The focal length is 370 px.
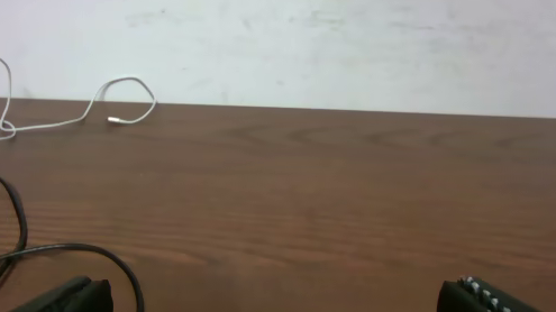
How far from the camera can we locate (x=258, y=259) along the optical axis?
0.324 metres

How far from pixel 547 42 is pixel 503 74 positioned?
2.92 inches

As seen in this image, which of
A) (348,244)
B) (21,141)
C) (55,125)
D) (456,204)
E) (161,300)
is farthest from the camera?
(55,125)

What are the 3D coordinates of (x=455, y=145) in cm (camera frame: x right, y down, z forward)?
(26.0, -1.5, 53.4)

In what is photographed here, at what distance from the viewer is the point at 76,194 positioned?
0.392 meters

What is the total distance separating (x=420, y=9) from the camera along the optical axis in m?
0.546

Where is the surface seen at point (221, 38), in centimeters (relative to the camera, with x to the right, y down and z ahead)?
(-8.6, -17.9, 56.3)

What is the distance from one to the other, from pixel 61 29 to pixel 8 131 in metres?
0.172

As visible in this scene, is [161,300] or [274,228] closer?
[161,300]

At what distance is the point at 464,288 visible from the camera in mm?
90

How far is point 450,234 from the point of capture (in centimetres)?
36.5

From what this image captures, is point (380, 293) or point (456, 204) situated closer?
point (380, 293)

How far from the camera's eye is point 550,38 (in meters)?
0.569

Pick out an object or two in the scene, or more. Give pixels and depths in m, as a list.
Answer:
- white wall [366,23]: 0.554 m

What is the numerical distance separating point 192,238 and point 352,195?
0.600 feet

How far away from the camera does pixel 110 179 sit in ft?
1.379

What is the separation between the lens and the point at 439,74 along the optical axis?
59.5 centimetres

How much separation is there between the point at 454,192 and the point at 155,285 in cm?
34.3
